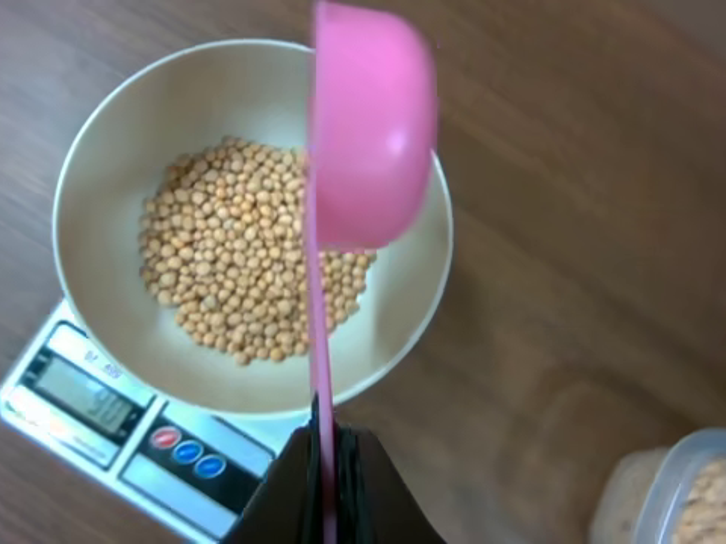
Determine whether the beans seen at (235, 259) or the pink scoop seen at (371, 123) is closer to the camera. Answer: pink scoop
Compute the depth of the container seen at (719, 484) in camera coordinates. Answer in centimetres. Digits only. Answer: 27.6
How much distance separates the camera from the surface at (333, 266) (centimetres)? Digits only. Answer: 26.3
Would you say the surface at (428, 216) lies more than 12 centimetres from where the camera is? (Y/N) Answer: Y
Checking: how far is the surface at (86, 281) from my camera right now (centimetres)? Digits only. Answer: 20.0
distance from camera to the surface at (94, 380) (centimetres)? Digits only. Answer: 25.5
